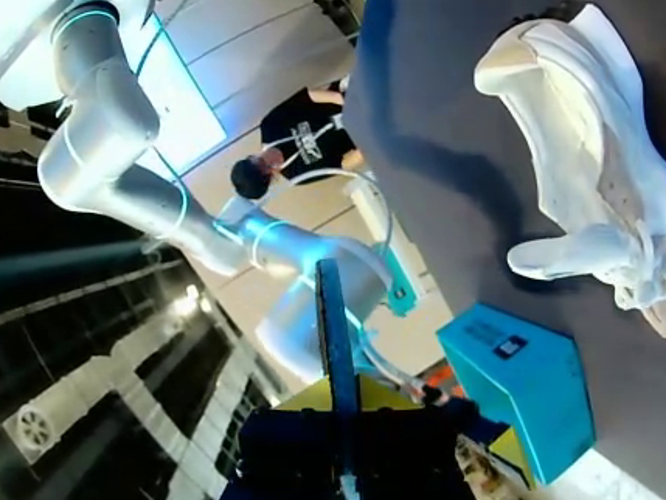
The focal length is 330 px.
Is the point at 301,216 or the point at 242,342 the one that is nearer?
the point at 301,216

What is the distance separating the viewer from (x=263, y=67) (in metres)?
2.08

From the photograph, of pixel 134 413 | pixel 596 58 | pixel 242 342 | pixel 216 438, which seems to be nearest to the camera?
pixel 596 58

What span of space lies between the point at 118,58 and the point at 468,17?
45.2 centimetres

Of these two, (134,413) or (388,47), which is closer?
(388,47)

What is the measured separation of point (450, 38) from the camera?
0.32m

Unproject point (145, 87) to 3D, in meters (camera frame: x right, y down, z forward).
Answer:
(-1.077, -0.914, 1.478)

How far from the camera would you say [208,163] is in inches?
80.56

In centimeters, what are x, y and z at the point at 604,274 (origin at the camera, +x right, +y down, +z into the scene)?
(19.1, 1.7, 17.3)

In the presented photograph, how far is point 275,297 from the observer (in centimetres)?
233.7

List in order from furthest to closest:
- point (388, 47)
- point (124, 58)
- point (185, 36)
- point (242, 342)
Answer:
1. point (242, 342)
2. point (185, 36)
3. point (388, 47)
4. point (124, 58)

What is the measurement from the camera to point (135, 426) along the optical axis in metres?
3.50

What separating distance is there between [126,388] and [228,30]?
4592mm

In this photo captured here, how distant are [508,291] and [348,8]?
2.31 m

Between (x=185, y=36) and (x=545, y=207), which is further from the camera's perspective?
(x=185, y=36)

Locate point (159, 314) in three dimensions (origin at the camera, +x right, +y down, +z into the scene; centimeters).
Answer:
(-317.5, 116.4, 531.4)

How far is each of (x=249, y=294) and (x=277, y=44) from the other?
1859 millimetres

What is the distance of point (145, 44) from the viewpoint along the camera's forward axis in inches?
52.41

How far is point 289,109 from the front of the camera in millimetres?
1595

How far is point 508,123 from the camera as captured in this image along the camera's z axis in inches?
13.00

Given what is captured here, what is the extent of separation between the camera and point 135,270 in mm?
5265

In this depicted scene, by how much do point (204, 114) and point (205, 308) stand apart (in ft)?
17.91

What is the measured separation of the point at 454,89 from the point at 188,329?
6.50 metres
